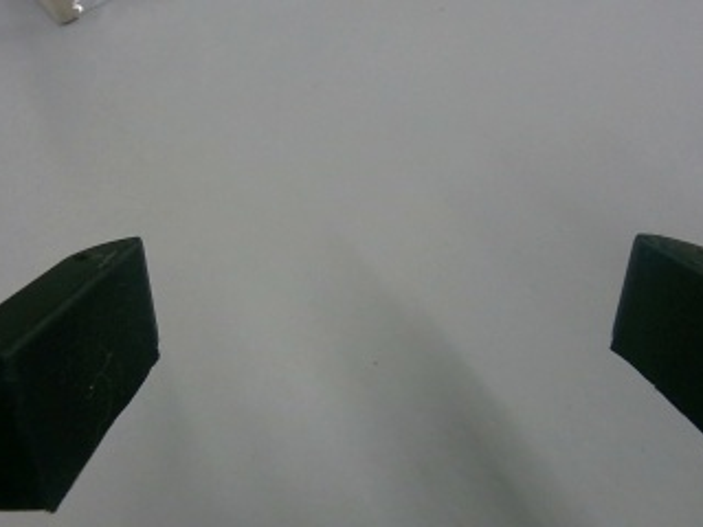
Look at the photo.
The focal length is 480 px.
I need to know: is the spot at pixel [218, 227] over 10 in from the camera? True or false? False.
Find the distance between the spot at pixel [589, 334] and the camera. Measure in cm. 15.7 cm.
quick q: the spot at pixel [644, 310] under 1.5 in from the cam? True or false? False.
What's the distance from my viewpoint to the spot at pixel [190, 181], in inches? 8.0 in.
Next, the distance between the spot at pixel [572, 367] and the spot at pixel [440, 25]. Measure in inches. 7.0 in.
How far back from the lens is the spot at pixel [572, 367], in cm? 15.3 cm.
